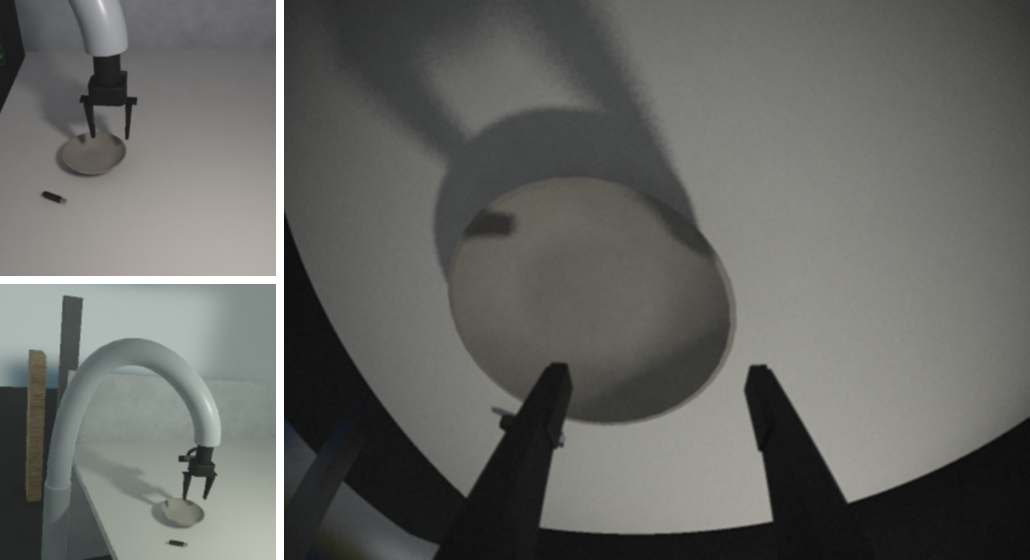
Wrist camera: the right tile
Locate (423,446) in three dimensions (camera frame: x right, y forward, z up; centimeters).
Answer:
(-25.9, 27.5, -18.4)

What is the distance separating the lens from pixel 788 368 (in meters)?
0.20

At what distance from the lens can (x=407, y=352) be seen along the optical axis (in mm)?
206

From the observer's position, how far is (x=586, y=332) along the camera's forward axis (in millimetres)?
186

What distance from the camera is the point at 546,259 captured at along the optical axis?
0.539ft

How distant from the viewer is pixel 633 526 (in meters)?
0.34

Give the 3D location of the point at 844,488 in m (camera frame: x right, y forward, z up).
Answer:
(0.229, 0.309, -0.255)

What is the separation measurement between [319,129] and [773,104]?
10.87 inches

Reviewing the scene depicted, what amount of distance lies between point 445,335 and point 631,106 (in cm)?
18.6

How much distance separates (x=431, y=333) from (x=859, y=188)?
0.919ft

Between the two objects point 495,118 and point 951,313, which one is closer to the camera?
point 495,118

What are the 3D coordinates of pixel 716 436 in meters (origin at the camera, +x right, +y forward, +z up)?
(0.047, 0.239, -0.121)

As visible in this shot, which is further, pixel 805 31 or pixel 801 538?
pixel 805 31

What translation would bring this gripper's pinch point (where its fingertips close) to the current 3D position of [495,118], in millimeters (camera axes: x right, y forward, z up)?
(-77, 16, 113)

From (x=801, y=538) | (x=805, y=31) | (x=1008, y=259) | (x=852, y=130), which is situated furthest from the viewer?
(x=1008, y=259)

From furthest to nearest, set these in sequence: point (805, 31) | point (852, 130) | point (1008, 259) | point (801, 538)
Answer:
1. point (1008, 259)
2. point (852, 130)
3. point (805, 31)
4. point (801, 538)

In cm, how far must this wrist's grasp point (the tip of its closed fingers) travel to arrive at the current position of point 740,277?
8.0

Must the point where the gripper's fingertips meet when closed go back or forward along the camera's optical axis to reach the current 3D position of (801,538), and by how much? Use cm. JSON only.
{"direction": "back", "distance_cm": 6.0}

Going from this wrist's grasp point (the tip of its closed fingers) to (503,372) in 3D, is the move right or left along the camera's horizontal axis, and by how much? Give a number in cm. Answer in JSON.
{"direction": "left", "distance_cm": 8.9}

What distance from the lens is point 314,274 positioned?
0.571 feet

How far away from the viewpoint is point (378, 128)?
0.13m

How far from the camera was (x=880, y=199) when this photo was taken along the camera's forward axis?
5.88 inches

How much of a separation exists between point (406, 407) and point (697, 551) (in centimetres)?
48.2

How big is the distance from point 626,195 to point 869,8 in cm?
15.5

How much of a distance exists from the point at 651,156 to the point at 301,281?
6.319 feet

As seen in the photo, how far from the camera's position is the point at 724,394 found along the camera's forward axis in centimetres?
21.5
